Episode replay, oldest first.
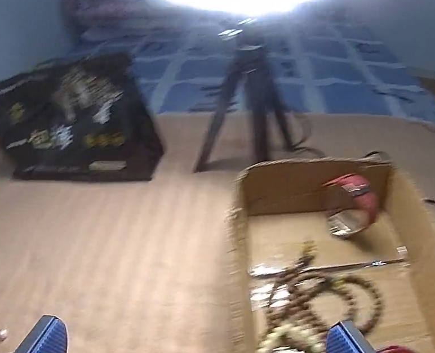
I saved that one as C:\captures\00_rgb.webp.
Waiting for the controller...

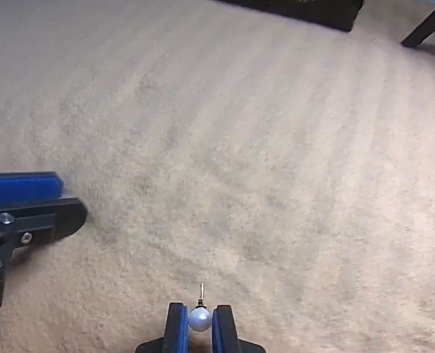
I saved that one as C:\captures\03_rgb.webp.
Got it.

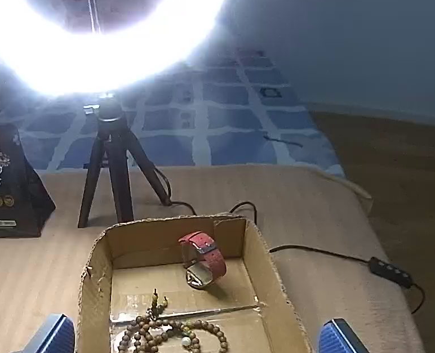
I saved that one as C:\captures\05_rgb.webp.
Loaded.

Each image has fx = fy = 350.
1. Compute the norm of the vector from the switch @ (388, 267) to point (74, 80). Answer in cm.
43.1 cm
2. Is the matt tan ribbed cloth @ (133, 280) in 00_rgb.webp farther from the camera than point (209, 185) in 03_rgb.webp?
yep
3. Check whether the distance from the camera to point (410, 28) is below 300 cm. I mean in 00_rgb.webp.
yep
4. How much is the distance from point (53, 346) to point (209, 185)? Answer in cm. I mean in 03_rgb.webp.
10.5 cm
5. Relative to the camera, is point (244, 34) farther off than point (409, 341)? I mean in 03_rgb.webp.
yep
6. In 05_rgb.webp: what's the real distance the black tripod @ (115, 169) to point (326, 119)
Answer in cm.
150.3 cm
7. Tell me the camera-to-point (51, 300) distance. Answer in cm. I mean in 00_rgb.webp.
30.0 cm
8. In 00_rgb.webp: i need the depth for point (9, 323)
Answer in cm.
27.9 cm
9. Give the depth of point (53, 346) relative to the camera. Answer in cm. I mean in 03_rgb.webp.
12.2 cm
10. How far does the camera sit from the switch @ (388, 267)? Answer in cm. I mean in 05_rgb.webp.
39.8 cm
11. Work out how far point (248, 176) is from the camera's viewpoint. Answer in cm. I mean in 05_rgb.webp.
57.0 cm
